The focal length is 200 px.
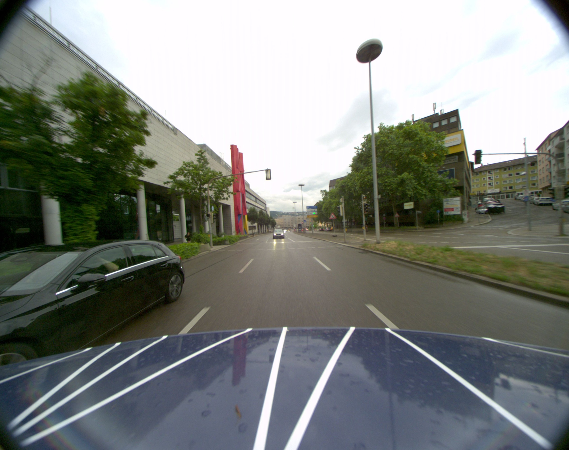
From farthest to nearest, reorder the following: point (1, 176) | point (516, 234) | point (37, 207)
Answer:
point (516, 234), point (37, 207), point (1, 176)

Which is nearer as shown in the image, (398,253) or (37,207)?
(398,253)

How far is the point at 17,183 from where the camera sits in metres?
13.3

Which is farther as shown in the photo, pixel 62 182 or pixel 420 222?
pixel 420 222

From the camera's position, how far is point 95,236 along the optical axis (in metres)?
8.90

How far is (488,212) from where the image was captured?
38.3 m

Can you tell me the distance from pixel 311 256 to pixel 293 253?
180 cm

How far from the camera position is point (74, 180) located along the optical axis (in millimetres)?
7487

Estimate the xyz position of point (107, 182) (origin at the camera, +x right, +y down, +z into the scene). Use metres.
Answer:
(-8.15, -2.06, 9.12)

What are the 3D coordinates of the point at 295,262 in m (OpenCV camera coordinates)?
(0.46, 1.63, 9.28)

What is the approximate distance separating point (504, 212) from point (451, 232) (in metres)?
23.7

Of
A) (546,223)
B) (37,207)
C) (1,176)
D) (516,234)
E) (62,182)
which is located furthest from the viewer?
(546,223)

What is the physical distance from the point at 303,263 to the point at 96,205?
9.70 m

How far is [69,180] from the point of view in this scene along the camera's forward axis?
7.28 m

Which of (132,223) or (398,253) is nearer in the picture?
(398,253)

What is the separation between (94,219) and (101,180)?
1.81m

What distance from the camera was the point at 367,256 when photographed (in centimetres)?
1003

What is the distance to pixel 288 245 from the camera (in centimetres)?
1795

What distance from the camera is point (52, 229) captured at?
12.3 metres

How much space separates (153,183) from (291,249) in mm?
16637

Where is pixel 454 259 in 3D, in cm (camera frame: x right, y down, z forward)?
(594, 114, 703)

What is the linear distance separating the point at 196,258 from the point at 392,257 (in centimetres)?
983

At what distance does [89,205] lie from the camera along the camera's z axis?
860 cm
